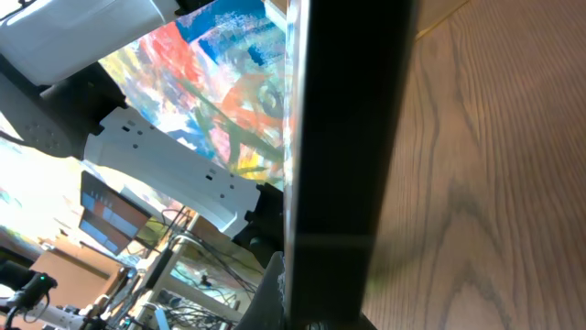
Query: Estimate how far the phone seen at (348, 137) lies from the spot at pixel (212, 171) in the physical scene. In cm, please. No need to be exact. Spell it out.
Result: Thirty-two centimetres
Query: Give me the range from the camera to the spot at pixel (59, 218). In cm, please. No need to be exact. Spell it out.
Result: Two hundred seventy-two centimetres
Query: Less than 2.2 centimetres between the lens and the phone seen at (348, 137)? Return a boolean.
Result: False
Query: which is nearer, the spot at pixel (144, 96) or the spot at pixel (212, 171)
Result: The spot at pixel (212, 171)
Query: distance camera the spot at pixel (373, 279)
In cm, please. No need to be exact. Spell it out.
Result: Thirty-eight centimetres
